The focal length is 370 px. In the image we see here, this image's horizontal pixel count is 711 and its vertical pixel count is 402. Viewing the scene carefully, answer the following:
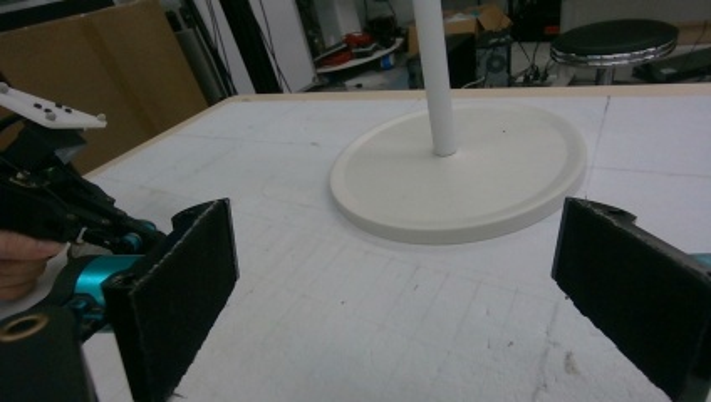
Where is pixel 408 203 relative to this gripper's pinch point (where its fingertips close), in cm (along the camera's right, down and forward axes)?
(2.9, -0.4, 15.1)

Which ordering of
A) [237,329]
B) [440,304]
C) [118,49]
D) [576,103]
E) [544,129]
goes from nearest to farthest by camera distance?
1. [440,304]
2. [237,329]
3. [544,129]
4. [576,103]
5. [118,49]

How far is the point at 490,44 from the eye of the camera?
5.230ft

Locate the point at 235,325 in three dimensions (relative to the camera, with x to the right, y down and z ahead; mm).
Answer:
(-74, 77, 224)

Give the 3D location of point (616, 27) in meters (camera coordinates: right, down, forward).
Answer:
(0.812, -0.539, 1.125)

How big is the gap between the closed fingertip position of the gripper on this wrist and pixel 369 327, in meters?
0.107

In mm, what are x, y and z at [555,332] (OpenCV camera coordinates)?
(94, 62, 170)

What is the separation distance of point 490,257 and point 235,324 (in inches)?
6.34

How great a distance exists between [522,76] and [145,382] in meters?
2.287

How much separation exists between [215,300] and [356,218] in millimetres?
192

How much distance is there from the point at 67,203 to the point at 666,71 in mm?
1492

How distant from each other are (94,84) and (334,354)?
82.31 inches

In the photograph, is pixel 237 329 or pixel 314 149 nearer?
pixel 237 329

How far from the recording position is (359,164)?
0.329 m

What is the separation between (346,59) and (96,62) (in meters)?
1.687

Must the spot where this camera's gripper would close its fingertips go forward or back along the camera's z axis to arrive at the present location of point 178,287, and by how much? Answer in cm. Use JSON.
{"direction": "back", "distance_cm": 4.5}

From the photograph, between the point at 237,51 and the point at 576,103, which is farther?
the point at 237,51

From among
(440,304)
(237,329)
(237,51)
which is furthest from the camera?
(237,51)

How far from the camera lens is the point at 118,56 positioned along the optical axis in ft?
5.889

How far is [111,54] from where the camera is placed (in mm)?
1773

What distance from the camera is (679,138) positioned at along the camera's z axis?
26.6cm

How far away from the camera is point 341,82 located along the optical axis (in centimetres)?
282.9

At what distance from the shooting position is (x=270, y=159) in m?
0.419

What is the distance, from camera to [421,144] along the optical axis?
0.332 m

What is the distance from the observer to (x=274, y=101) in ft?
2.027

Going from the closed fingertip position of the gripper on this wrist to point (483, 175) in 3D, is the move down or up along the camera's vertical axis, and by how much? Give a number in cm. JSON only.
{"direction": "up", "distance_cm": 2.5}

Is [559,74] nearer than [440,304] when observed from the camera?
No
